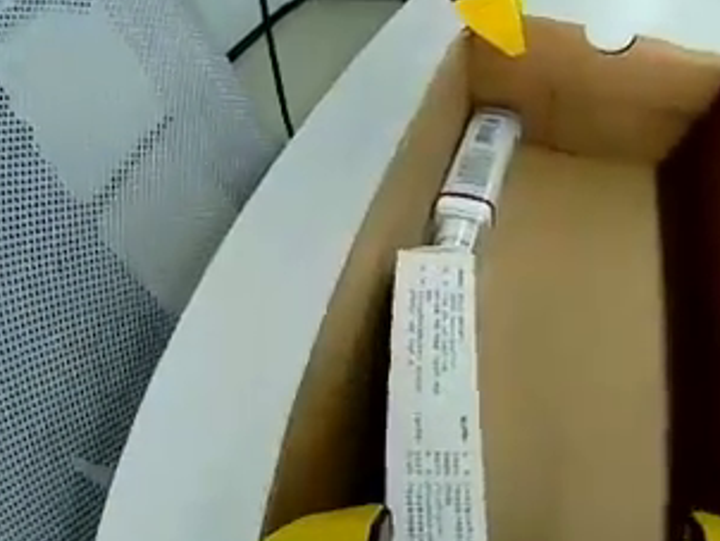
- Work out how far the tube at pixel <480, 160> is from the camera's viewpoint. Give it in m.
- 0.251 meters from the camera.
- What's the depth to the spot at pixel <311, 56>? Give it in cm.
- It's 198.9 centimeters away.
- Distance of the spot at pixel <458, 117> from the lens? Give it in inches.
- Approximately 10.4 inches.
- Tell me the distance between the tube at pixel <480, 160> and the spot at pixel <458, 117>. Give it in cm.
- That's roughly 3.1 centimeters.
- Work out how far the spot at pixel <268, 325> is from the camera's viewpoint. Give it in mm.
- It's about 248 millimeters away.
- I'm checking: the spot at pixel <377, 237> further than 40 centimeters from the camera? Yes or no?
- No
